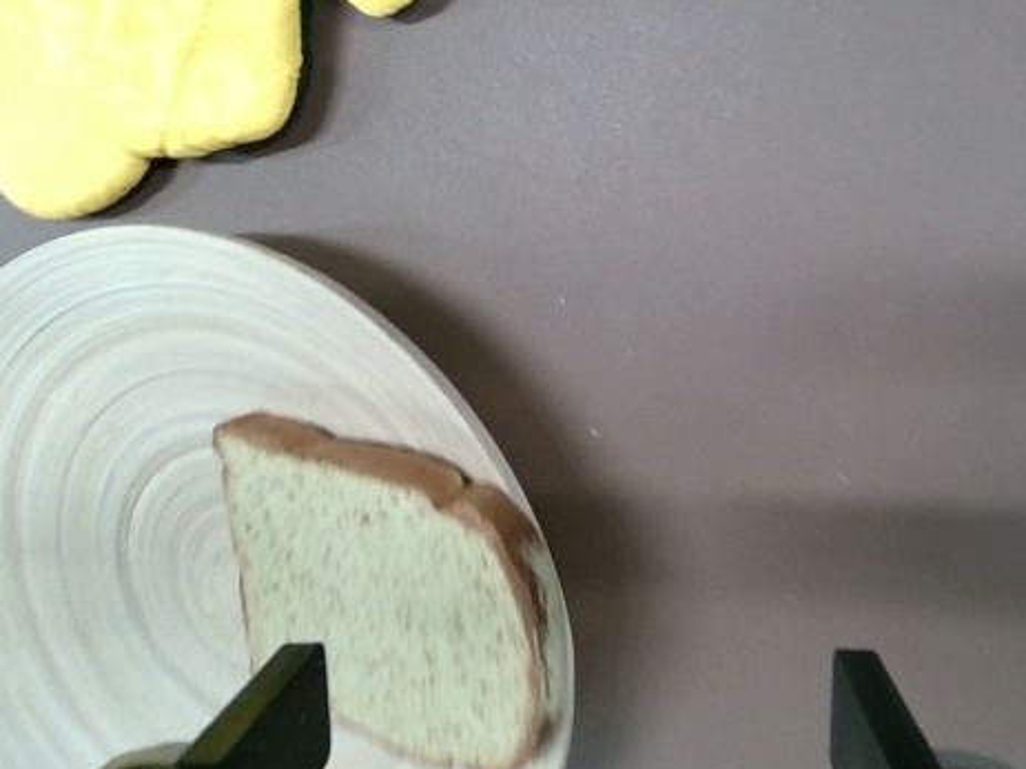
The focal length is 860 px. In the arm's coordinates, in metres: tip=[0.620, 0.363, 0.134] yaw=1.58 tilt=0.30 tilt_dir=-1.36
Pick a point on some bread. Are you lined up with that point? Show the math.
Bread: at (375, 552)
Spot straight below the gripper: (724, 463)
Offset right in the picture ≈ -0.100 m
Offset up in the picture ≈ -0.019 m
Picture right, in the arm's axes = (cos(yaw), sin(yaw)) = (cos(1.58), sin(1.58)) = (-0.009, 1.000)
Picture up, in the arm's axes = (-sin(yaw), cos(yaw)) = (-1.000, -0.009)
Move = offset right × picture right + offset up × picture up = -0.100 × (-0.009, 1.000) + (-0.019) × (-1.000, -0.009) = (0.020, -0.100) m
New position = tip + move = (0.620, 0.363) + (0.020, -0.100) = (0.640, 0.263) m
Distance to move = √(0.020² + (-0.100)²) = 0.102 m
Lined up (within 0.02 m)? 0.102 ≥ 0.02, so no
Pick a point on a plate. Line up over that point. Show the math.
Plate: at (89, 368)
Spot straight below the gripper: (724, 463)
Offset right in the picture ≈ -0.239 m
Offset up in the picture ≈ 0.029 m
Picture right, in the arm's axes = (cos(yaw), sin(yaw)) = (cos(1.58), sin(1.58)) = (-0.009, 1.000)
Picture up, in the arm's axes = (-sin(yaw), cos(yaw)) = (-1.000, -0.009)
Move = offset right × picture right + offset up × picture up = -0.239 × (-0.009, 1.000) + 0.029 × (-1.000, -0.009) = (-0.027, -0.239) m
New position = tip + move = (0.620, 0.363) + (-0.027, -0.239) = (0.593, 0.124) m
Distance to move = √((-0.027)² + (-0.239)²) = 0.241 m
Lined up to begin with (within 0.02 m)? 0.241 ≥ 0.02, so no
